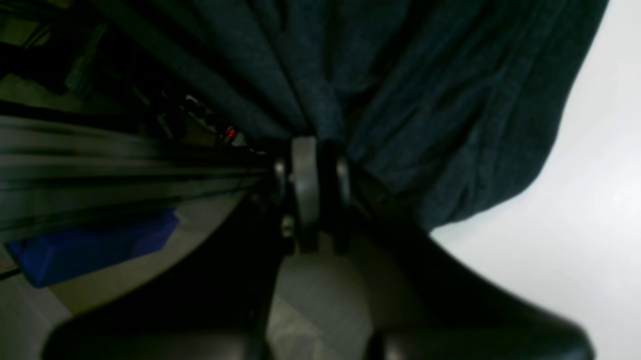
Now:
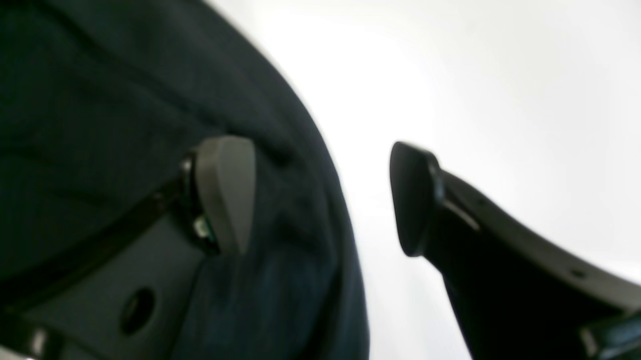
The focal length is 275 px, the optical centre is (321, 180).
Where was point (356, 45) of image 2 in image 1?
out of view
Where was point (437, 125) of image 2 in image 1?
out of view
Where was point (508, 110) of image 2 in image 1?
out of view
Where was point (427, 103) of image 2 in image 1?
out of view
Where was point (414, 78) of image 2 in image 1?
out of view
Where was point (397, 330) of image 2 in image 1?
out of view
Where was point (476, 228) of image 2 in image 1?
on the gripper
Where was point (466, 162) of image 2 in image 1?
out of view
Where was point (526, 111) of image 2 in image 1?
out of view
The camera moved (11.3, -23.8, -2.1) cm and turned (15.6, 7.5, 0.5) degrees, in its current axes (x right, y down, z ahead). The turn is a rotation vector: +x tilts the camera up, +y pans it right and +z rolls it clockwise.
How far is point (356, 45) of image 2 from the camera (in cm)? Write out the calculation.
Same point in image 1: out of view, so can't triangulate
Depth ≈ 21.7 cm
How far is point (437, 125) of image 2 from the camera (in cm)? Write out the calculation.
Same point in image 1: out of view, so can't triangulate
Depth ≈ 20.2 cm
